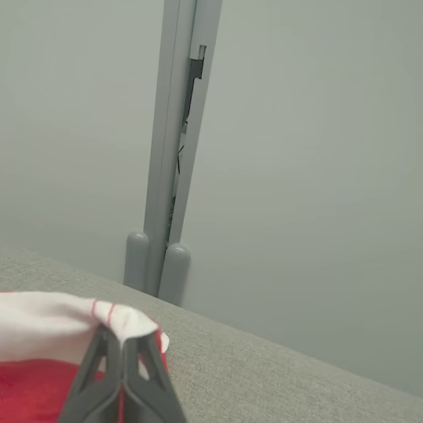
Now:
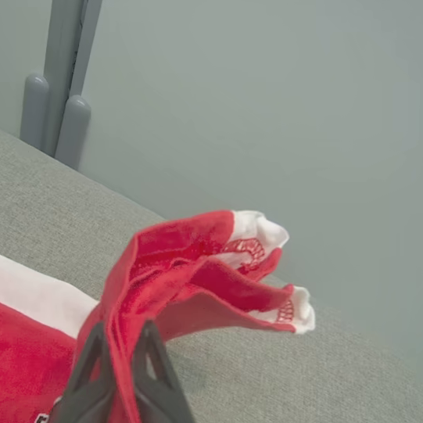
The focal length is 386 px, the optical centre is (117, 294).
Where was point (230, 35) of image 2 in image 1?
[325, 163]
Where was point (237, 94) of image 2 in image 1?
[344, 214]
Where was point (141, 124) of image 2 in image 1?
[243, 259]
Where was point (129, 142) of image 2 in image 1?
[232, 277]
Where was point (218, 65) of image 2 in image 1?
[317, 192]
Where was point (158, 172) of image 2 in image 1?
[268, 303]
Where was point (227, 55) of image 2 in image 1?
[325, 181]
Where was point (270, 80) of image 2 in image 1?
[381, 195]
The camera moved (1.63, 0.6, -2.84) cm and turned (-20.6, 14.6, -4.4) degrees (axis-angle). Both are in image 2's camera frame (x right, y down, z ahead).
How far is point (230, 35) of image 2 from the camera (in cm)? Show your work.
Same point in image 1: (325, 163)
Lens distortion: small
Without the rotation = (325, 163) rotated by (20.6, -14.6, 4.4) degrees = (253, 21)
Disparity in x = 253 - 230 = 23 px
Pixels from centre = 253 - 117 = 136 px
Depth = (focal length * move right - pixels from centre * move ahead) / disparity = (386 * 1.63 - 136 * (-2.84)) / 23 = (629.18 - (-386.24)) / 23 = 1015.42 / 23 = 44.1 cm
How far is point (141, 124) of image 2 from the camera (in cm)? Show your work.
Same point in image 1: (243, 259)
Lens distortion: small
Without the rotation = (243, 259) rotated by (20.6, -14.6, 4.4) degrees = (154, 120)
Disparity in x = 154 - 141 = 13 px
Pixels from centre = 154 - 117 = 37 px
Depth = (focal length * move right - pixels from centre * move ahead) / disparity = (386 * 1.63 - 37 * (-2.84)) / 13 = (629.18 - (-105.08)) / 13 = 734.26 / 13 = 56.5 cm
